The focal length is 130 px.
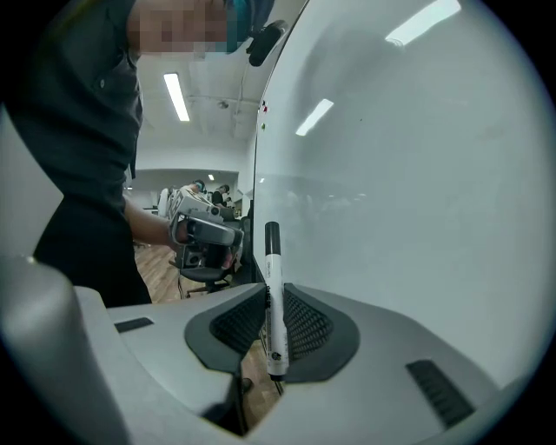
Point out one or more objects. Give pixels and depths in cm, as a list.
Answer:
- white whiteboard marker (273, 252): 12.3 cm

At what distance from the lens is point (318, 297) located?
3.13 inches

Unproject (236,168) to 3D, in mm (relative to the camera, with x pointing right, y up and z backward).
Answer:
(-1225, 1631, -3754)

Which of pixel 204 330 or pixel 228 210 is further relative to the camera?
pixel 228 210

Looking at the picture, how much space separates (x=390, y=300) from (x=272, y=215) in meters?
0.37

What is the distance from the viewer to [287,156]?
307mm

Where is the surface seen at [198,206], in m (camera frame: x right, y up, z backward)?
(-0.153, 0.030, -0.233)

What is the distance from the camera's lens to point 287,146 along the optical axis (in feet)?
1.02

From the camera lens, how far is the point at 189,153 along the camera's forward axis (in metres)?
3.18

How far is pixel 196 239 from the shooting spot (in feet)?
0.63

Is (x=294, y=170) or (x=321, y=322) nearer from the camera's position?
(x=321, y=322)

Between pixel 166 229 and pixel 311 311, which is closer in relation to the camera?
pixel 311 311

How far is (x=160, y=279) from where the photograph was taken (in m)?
1.78

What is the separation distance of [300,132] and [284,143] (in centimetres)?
9.1

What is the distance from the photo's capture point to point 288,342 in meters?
0.09

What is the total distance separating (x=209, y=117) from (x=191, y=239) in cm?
359.9

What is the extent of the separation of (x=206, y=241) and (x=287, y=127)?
1.078ft

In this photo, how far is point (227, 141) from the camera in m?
3.47
